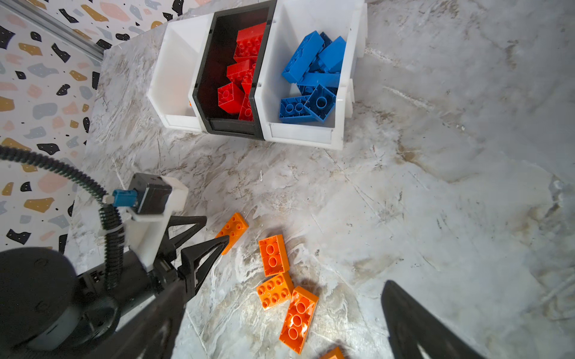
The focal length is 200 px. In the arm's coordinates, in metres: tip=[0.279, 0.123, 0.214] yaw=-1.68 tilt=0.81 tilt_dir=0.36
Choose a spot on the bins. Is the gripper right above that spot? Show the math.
Bins: pixel (299, 134)
Going straight down, the gripper lands at: (344, 250)
Gap right in the picture ≈ -0.044 m
Gap up in the picture ≈ 0.147 m
Picture right, in the arm's axes = (cos(yaw), sin(yaw)) = (cos(-1.68), sin(-1.68)) = (-0.109, -0.994)
Picture up, in the arm's axes = (-sin(yaw), cos(yaw)) = (0.994, -0.109)
Move = gap right * picture right + gap up * picture up = -0.044 * (-0.109, -0.994) + 0.147 * (0.994, -0.109) = (0.151, 0.028) m
New position = tip + move = (0.279, 0.123) + (0.151, 0.028) = (0.430, 0.151) m
Distance to move = sqrt(0.151^2 + 0.028^2) = 0.154 m
Lined up (within 0.02 m)? 0.154 >= 0.02, so no
